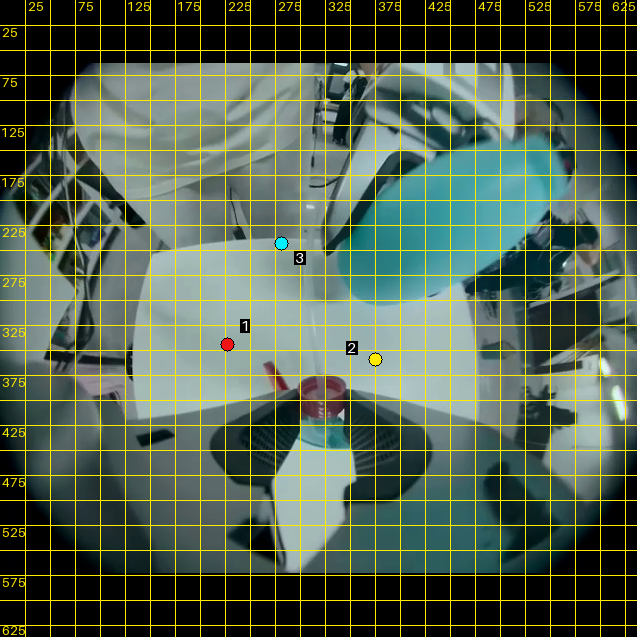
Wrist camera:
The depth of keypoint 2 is 19 cm.
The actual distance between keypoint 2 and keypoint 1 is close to 19 cm.
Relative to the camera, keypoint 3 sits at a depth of 20 cm.
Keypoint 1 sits 16 cm from the camera.
